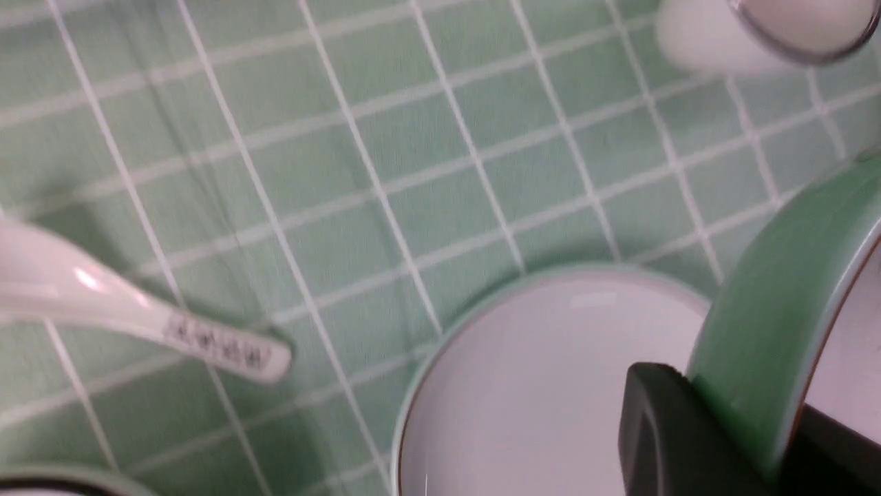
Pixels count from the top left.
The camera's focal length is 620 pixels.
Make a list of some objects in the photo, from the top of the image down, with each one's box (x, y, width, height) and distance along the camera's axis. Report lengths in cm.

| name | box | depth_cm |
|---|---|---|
| white ceramic spoon | [0, 219, 291, 163] | 21.6 |
| white plate | [392, 266, 317, 230] | 26.1 |

